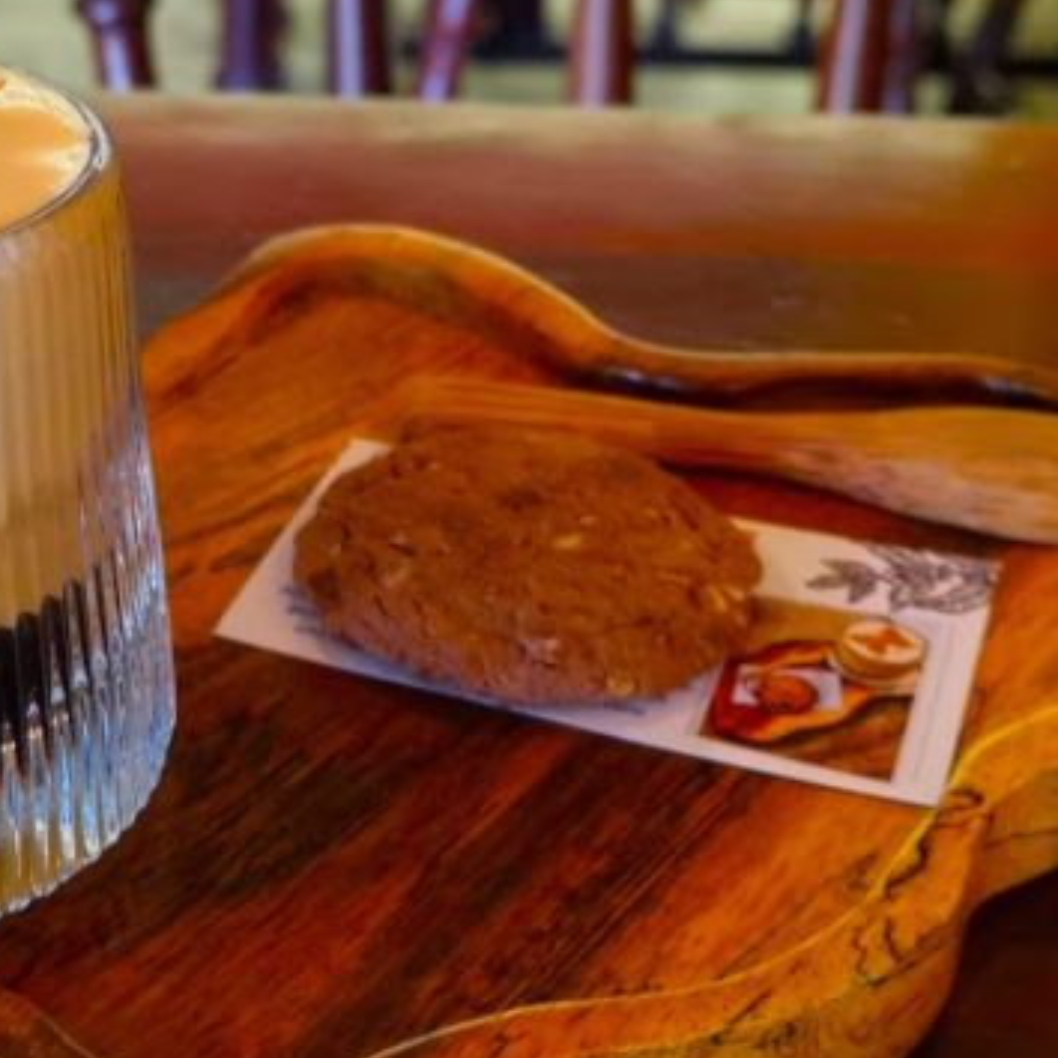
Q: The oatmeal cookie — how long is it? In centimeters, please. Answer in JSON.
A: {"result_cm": 6.1}
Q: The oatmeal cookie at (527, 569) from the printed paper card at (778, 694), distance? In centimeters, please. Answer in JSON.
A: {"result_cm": 3.8}
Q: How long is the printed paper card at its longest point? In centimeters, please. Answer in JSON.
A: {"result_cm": 10.1}
